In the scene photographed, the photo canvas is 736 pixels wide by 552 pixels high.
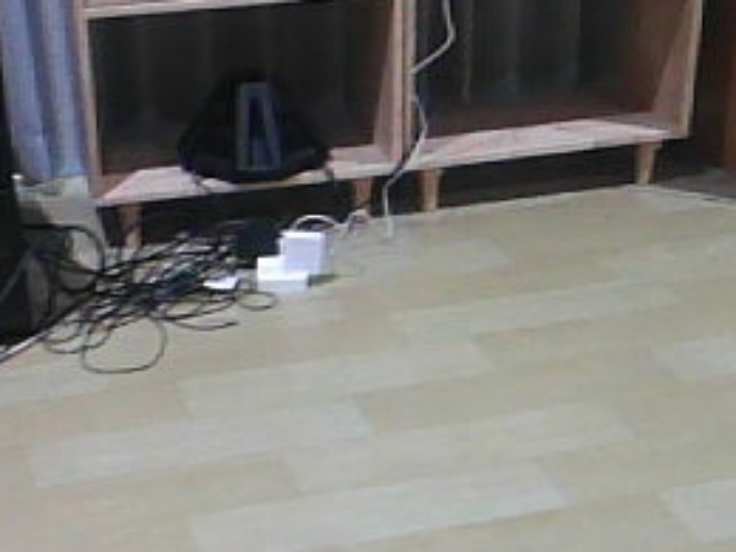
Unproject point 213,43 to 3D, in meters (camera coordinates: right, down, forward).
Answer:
(-0.305, -0.458, 2.779)

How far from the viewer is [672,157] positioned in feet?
9.80

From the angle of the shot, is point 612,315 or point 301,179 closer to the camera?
point 612,315

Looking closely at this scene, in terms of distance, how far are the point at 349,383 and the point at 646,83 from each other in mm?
1137

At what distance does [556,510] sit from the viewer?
1.78m

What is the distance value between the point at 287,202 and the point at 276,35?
1.160ft

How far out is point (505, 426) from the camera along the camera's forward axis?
1976 millimetres

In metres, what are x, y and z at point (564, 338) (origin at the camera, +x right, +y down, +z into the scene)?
(0.307, 0.099, 2.226)

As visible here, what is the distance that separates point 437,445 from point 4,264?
732 mm

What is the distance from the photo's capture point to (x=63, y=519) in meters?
1.75

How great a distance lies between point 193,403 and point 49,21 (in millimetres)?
1042

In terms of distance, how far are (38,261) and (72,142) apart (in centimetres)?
42.4

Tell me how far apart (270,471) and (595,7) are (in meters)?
1.55

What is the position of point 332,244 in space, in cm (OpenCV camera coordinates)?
(-6.5, -5.7, 257.9)

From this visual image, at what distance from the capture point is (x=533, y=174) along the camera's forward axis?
2909 millimetres

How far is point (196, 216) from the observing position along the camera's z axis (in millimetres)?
2652

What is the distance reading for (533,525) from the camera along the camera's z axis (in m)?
1.75

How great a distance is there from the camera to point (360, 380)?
6.870 ft

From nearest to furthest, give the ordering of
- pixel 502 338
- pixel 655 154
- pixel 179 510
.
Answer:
pixel 179 510 < pixel 502 338 < pixel 655 154

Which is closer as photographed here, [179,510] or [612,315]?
[179,510]

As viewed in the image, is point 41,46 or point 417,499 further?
point 41,46

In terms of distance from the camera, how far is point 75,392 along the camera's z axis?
81.23 inches

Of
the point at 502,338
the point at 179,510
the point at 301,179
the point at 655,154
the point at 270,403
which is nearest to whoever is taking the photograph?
the point at 179,510
